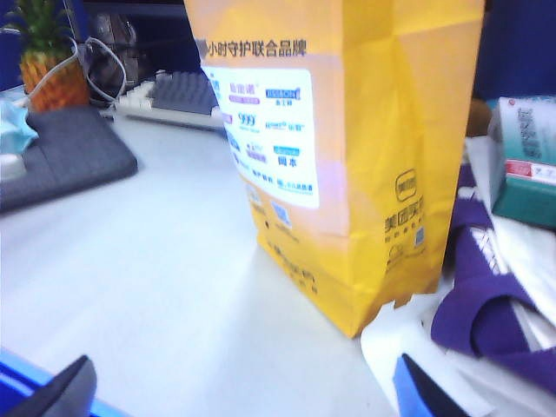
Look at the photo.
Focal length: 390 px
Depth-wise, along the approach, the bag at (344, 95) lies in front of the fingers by 145 mm.
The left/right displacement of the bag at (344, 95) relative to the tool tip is 38 mm to the right.
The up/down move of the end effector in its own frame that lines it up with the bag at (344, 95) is 23 mm up.
